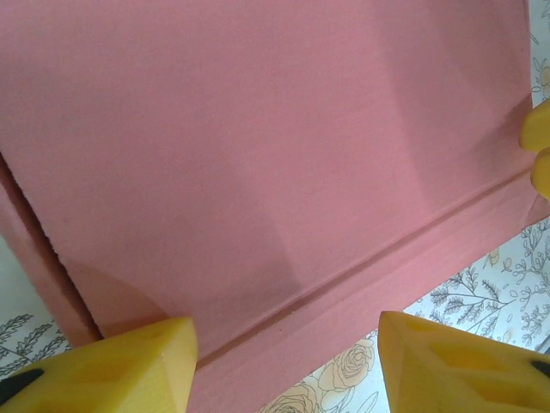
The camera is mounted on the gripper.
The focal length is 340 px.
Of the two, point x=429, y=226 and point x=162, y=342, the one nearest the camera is point x=162, y=342.
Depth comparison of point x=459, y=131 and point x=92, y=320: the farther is point x=459, y=131.
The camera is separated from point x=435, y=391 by 5.9cm.
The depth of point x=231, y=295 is 9.8cm.
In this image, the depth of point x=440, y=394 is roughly 5.7cm.
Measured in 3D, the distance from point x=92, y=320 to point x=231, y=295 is 3.6cm.
